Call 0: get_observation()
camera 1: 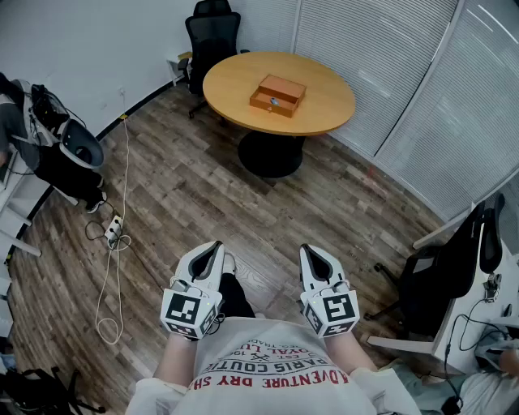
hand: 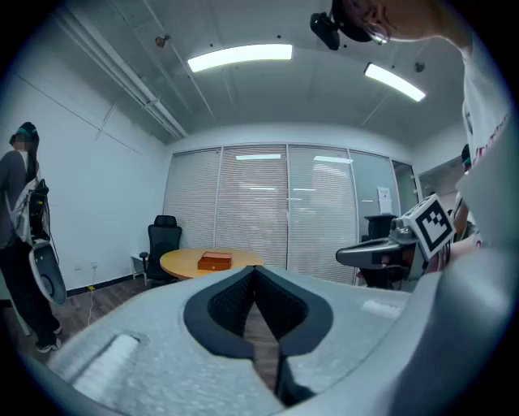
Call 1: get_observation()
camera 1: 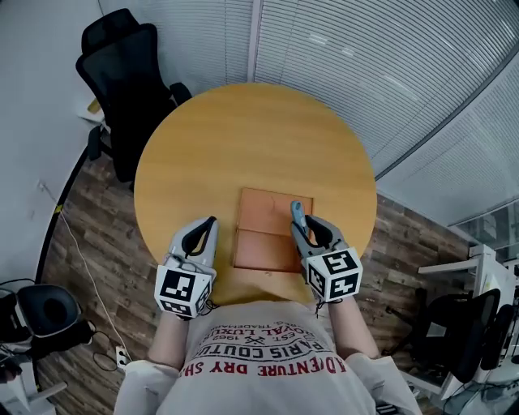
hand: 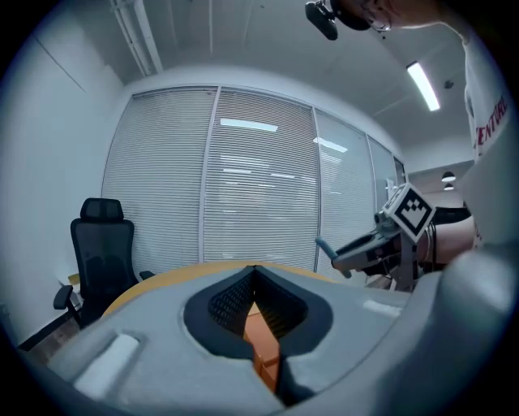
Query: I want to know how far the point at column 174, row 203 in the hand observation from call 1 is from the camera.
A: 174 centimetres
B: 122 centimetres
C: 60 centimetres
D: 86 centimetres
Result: D
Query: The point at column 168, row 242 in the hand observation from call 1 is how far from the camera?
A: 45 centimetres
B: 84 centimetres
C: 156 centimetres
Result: B
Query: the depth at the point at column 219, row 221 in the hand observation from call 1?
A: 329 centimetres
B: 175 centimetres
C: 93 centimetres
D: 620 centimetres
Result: C
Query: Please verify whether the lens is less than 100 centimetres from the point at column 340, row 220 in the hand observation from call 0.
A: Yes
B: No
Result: B
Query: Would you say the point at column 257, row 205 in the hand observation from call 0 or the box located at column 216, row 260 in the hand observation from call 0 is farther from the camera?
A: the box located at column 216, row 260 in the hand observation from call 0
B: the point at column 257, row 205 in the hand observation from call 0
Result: B
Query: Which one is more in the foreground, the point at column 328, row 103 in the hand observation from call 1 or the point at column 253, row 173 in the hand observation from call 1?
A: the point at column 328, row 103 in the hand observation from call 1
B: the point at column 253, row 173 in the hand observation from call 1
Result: B
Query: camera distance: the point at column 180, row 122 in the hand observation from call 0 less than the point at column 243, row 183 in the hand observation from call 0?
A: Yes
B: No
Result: B
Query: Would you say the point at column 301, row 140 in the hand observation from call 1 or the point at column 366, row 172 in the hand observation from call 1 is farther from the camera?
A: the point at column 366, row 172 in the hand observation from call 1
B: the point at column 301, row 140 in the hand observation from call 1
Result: A
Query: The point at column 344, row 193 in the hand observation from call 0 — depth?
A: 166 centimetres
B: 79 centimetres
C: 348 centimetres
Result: A
